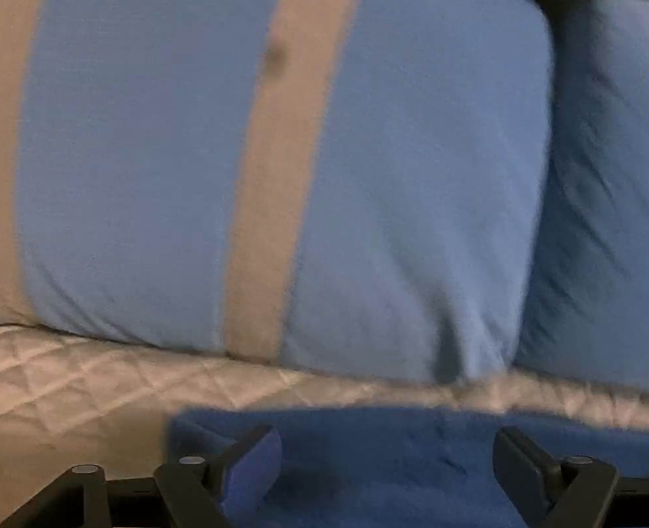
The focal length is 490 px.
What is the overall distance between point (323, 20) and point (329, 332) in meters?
0.203

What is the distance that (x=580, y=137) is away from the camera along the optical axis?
29.5 cm

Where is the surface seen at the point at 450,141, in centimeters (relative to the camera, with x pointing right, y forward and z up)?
(7.7, 29.5, 7.9)

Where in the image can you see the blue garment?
(426,478)

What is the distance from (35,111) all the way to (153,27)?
0.295 feet

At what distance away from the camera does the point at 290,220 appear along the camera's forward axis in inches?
11.65

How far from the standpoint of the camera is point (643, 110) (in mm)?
278

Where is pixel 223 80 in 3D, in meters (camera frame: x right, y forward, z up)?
(-0.061, 0.271, 0.109)

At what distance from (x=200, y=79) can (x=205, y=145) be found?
40 millimetres

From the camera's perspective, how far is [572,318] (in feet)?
1.089

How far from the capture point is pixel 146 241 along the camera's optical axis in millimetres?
294

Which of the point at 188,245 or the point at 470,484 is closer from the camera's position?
the point at 470,484

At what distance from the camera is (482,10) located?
291 mm

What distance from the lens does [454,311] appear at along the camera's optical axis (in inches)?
12.54

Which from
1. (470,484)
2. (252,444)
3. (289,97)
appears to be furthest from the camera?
(289,97)

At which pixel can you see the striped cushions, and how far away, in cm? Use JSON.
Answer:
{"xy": [275, 149], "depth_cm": 28.4}

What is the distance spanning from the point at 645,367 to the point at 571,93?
0.235 m

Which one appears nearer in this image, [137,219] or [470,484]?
[470,484]

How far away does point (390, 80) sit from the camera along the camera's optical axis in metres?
0.283
